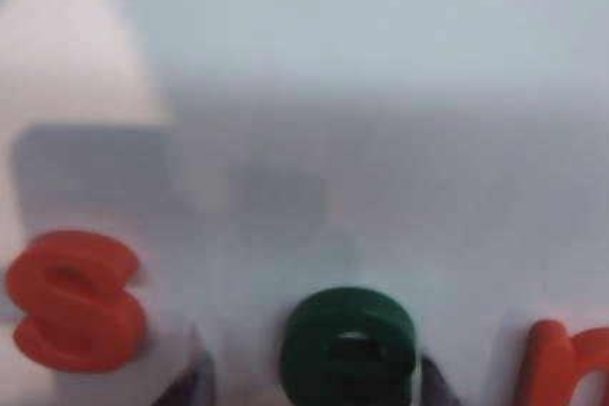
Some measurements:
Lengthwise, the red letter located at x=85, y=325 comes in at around 0.024 metres.
